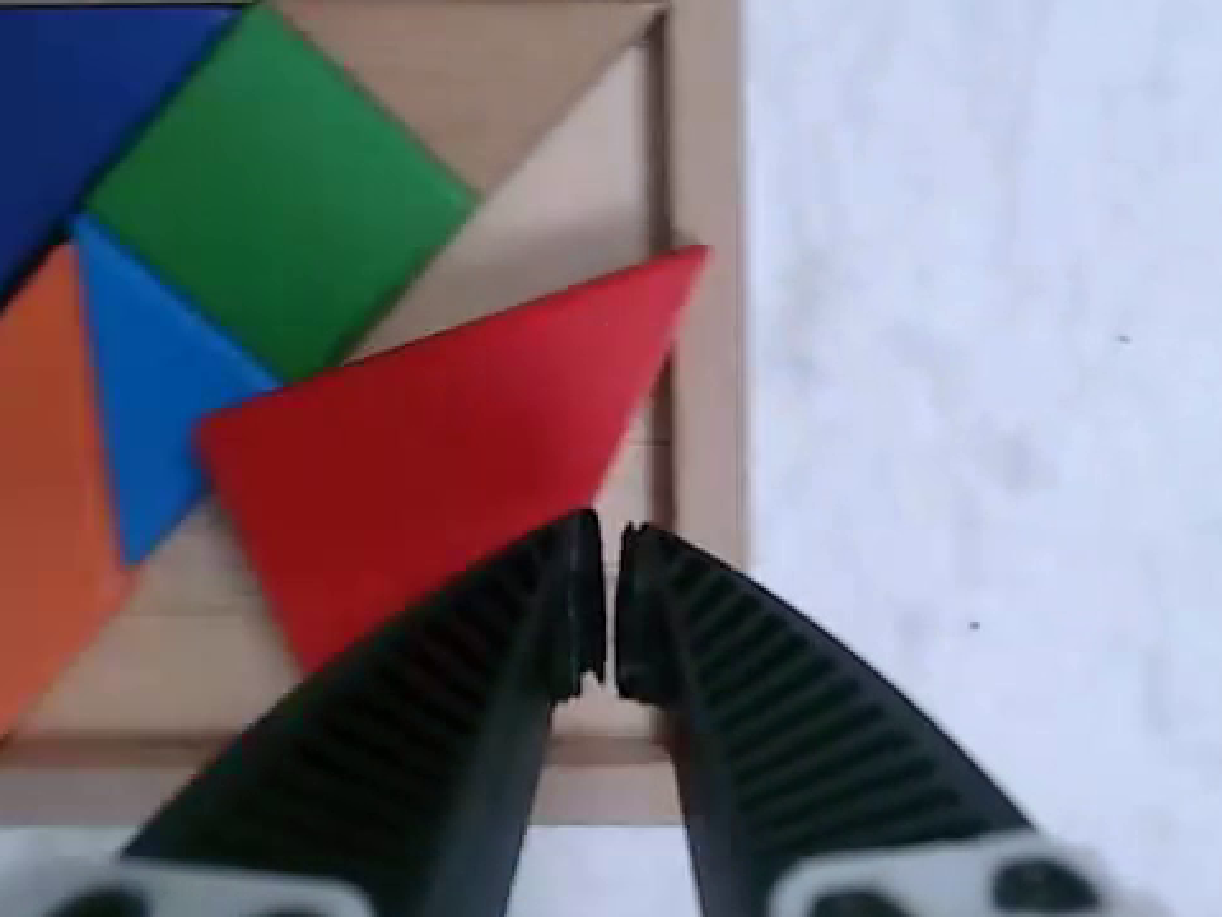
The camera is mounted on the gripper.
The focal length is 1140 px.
Moving the red triangle at <370, 480> over to the wooden tray at <635, 174> requires a horizontal shift in the frame to the right.
direction to move the wooden tray at <635, 174> to reach the green square at <278, 199>, left or right: left
Taking the green square at <278, 199> as reference, the pale wood-coloured triangle at <482, 75> appears on the right side in the photo.
